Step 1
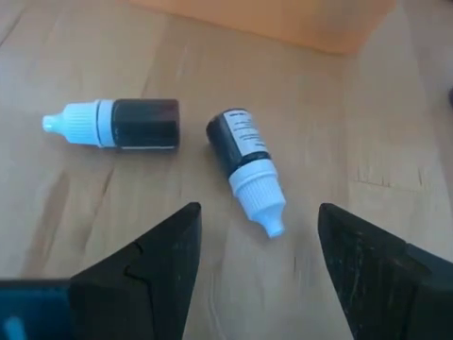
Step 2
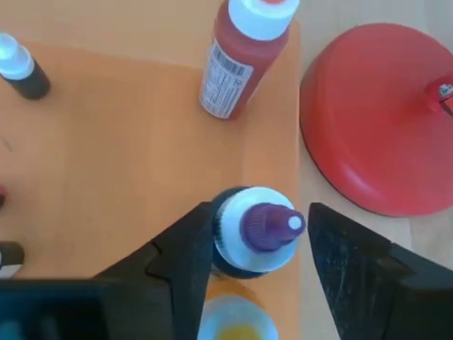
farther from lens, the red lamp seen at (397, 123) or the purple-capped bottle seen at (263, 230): The red lamp.
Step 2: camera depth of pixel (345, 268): 80 millimetres.
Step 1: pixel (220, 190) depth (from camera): 118 millimetres.
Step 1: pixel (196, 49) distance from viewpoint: 154 millimetres.
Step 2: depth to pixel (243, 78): 153 millimetres.
